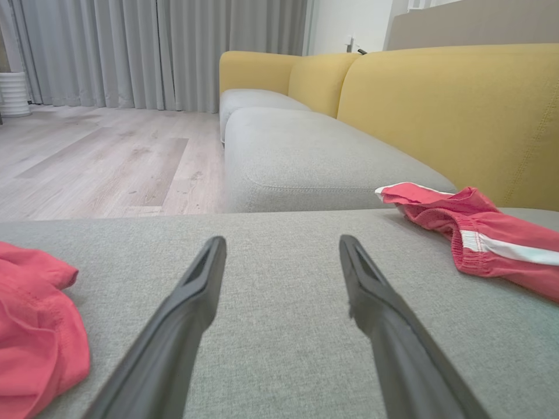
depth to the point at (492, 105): 67.7 cm
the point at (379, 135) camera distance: 115.3 cm
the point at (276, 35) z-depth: 325.9 cm
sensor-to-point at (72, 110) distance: 283.7 cm
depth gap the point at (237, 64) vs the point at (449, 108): 186.8 cm
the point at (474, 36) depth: 109.8 cm
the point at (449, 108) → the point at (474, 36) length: 55.9 cm
